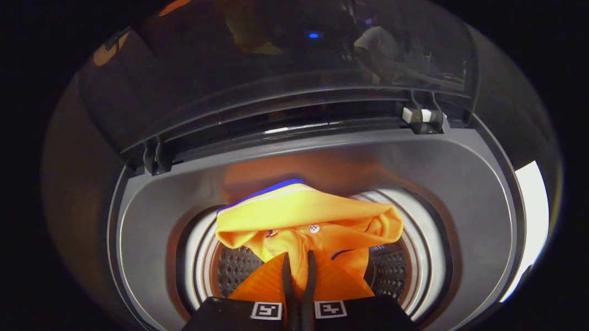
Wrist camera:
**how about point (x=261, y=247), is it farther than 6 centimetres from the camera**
Yes.

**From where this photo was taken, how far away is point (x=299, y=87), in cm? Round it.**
11 centimetres from the camera.

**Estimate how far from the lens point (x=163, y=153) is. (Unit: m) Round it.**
0.13 metres, roughly.

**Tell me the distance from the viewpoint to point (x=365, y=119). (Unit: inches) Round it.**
Its depth is about 5 inches.

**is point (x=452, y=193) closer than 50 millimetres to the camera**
No.

